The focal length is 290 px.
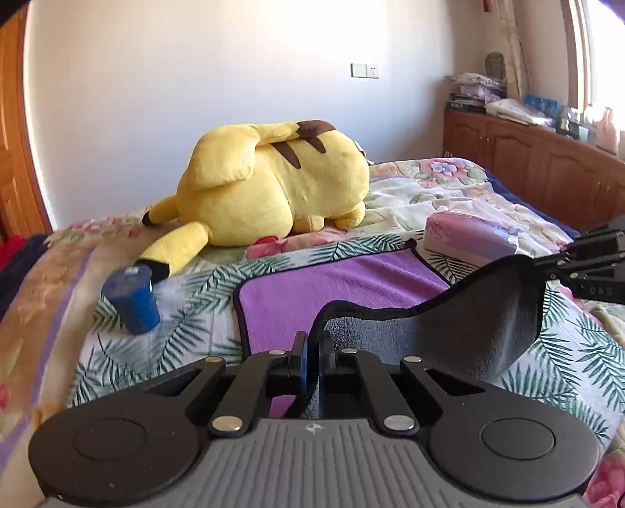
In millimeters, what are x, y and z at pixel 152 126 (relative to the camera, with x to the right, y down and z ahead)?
(-833, -733, 1179)

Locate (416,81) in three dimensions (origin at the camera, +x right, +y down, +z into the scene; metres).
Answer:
(0.620, -1.164, 1.433)

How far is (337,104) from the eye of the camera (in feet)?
4.644

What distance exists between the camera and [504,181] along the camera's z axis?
1302mm

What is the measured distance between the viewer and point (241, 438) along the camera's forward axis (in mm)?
55

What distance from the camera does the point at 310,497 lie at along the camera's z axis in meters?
0.039

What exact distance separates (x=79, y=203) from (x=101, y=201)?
0.514 feet

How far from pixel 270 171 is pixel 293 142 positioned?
0.081 meters

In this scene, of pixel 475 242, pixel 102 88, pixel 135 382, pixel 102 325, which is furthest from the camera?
pixel 102 88

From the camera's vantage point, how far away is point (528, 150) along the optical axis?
1076 mm

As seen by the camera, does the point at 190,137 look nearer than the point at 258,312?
No

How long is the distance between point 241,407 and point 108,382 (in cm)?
28.7

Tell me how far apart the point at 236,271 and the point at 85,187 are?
1457 millimetres

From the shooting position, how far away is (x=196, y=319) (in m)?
0.332

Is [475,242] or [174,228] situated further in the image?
[174,228]

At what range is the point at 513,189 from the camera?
1.252m

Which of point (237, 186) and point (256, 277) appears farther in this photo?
point (237, 186)

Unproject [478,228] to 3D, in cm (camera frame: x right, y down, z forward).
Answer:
(25.3, -6.6, 39.9)

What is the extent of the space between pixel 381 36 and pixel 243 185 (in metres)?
1.515

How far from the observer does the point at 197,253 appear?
0.465 m

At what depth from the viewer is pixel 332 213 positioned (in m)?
0.576

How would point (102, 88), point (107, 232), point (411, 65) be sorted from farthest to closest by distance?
1. point (411, 65)
2. point (102, 88)
3. point (107, 232)

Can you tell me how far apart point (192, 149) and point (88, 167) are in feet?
2.018
